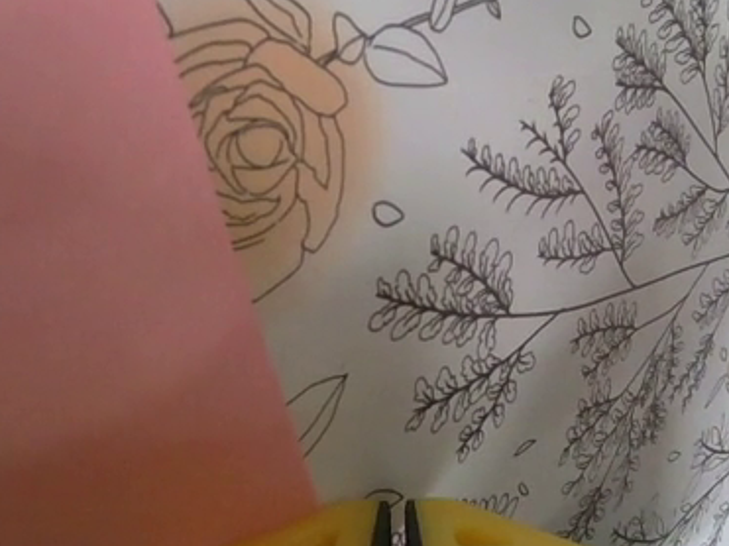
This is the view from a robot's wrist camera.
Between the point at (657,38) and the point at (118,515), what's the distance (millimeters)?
Around 93 millimeters.
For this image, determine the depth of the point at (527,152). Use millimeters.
Somewhere near 96 millimeters.
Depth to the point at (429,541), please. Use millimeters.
Maybe 77 millimeters.
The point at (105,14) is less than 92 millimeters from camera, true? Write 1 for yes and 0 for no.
1
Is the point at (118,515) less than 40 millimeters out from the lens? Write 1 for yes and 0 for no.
0
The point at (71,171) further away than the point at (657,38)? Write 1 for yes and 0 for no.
0
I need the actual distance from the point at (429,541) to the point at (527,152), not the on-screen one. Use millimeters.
Close to 48 millimeters.
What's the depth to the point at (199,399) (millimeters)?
About 69 millimeters from the camera.
